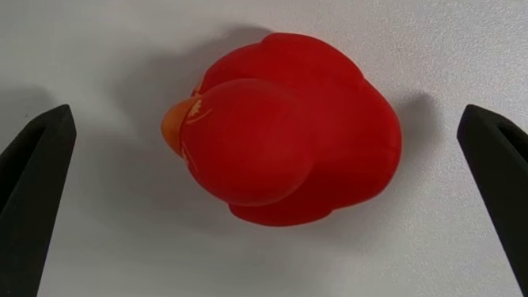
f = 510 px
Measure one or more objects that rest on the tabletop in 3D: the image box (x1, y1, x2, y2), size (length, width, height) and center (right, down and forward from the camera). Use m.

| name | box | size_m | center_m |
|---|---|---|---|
| red rubber duck | [161, 33, 401, 227] | [0.046, 0.041, 0.040] | [0.006, -0.004, 0.120] |

